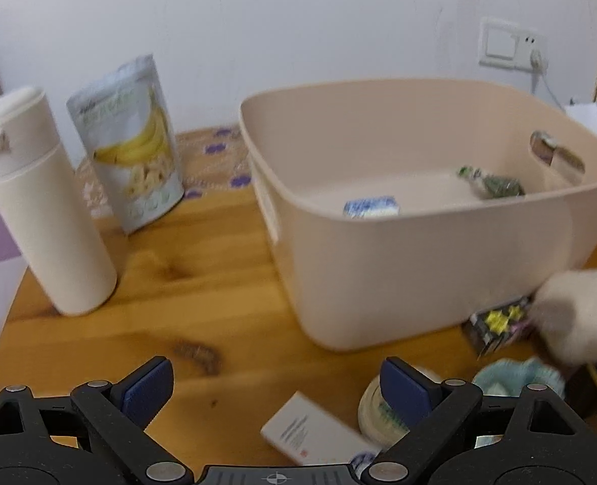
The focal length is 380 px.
Prompt: Using depth, how far is the white fluffy toy at (582, 314) from the white flask at (41, 203) (mm)?
Response: approx. 347 mm

Prompt: What distance is the banana-chip pouch at (131, 163) from the camera at (mm)?
Response: approx. 327 mm

Prompt: Distance from camera to the teal cloth at (516, 375): does it exceed 100 mm? (yes/no)
Response: yes

